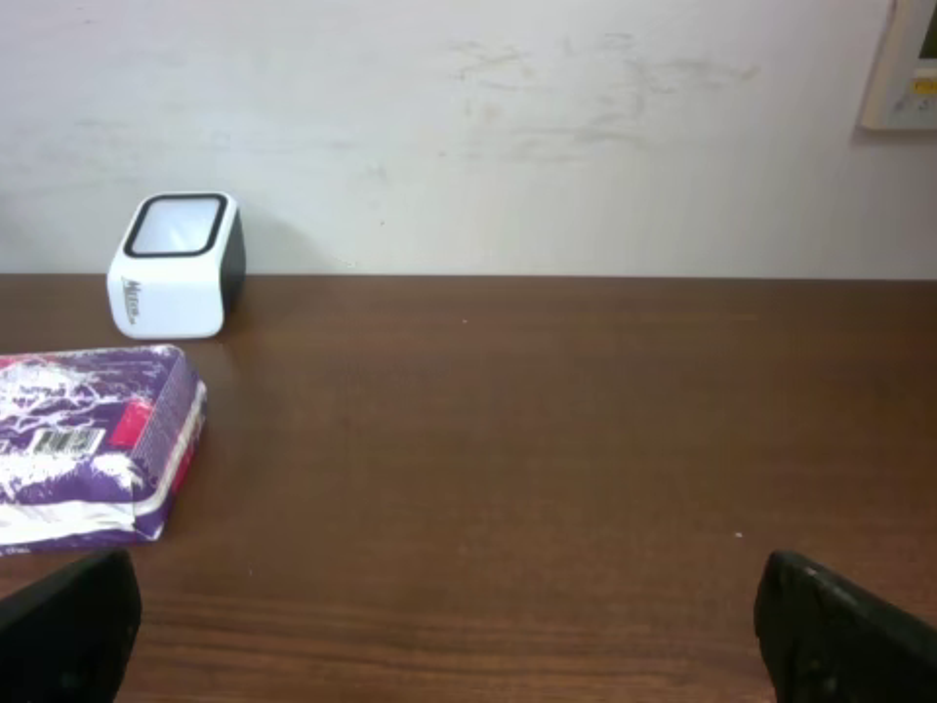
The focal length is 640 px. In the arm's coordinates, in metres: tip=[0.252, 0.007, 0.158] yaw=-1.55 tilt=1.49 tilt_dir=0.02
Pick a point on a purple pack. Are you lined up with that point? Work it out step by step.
Purple pack: pixel (43, 465)
Where the gripper would land if lowered vertically: below the image
Offset right in the image ≈ -0.194 m
Offset up in the image ≈ 0.168 m
Image right, in the arm's axes = (cos(yaw), sin(yaw)) = (cos(-1.55), sin(-1.55)) = (0.021, -1.000)
Image up, in the arm's axes = (-sin(yaw), cos(yaw)) = (1.000, 0.021)
Move = offset right * image right + offset up * image up = -0.194 * (0.021, -1.000) + 0.168 * (1.000, 0.021) = (0.164, 0.198) m
Target = tip + move = (0.252, 0.007) + (0.164, 0.198) = (0.416, 0.205) m
Distance to move = sqrt(0.164^2 + 0.198^2) = 0.257 m
Lined up (within 0.02 m)? 0.257 >= 0.02, so no
